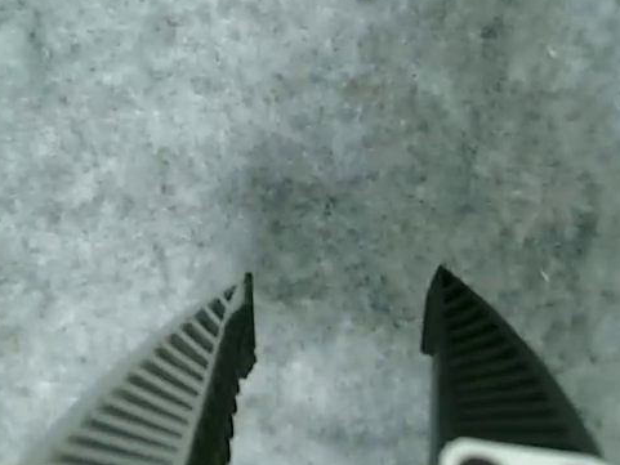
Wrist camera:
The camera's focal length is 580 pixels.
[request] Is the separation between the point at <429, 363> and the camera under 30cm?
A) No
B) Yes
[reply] B) Yes
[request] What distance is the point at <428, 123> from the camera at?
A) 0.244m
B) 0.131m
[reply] B) 0.131m
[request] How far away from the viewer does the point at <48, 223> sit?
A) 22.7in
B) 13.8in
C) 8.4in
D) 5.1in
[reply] D) 5.1in
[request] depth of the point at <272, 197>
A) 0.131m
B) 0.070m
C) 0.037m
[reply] A) 0.131m
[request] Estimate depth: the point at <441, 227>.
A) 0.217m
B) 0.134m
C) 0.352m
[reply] B) 0.134m
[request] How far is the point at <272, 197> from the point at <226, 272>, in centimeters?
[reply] 2.0cm.
